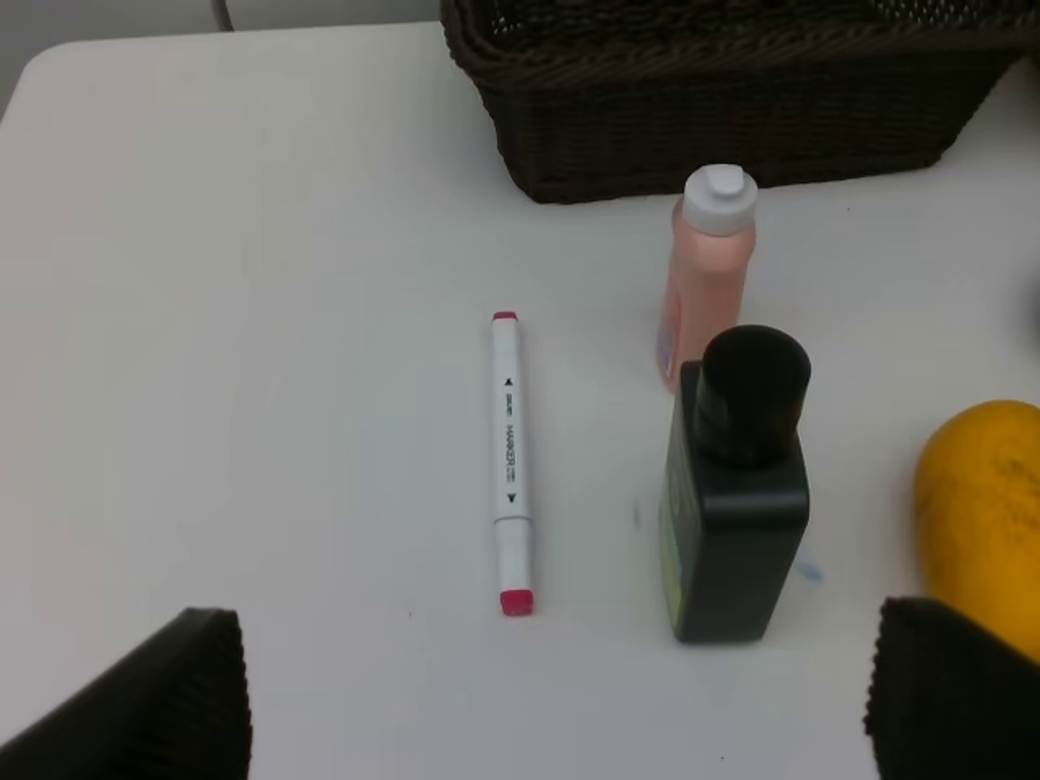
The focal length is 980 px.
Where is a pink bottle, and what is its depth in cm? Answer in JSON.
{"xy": [709, 275], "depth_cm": 38.9}
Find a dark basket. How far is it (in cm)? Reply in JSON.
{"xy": [715, 98], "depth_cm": 46.9}
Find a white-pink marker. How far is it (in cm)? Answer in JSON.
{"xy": [511, 465], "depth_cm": 41.5}
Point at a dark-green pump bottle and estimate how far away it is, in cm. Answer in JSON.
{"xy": [738, 486], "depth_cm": 30.1}
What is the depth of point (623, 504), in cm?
41.9
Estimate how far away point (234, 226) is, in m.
0.526
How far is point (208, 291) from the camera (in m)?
0.498
